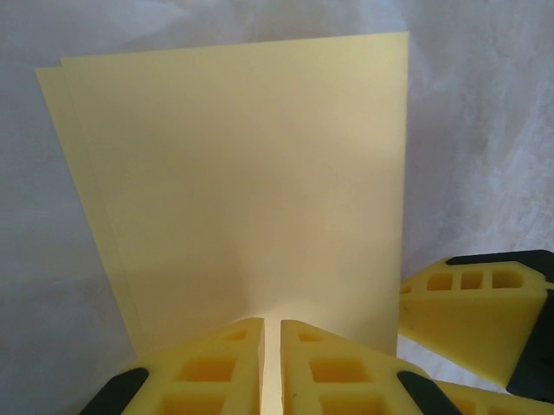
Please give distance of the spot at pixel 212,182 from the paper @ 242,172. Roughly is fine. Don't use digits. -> One centimetre.
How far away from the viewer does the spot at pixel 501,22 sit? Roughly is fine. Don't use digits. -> Seventeen centimetres.
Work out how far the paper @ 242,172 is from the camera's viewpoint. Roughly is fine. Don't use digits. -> Nine centimetres.
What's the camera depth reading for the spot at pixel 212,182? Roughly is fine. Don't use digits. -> Nine centimetres.
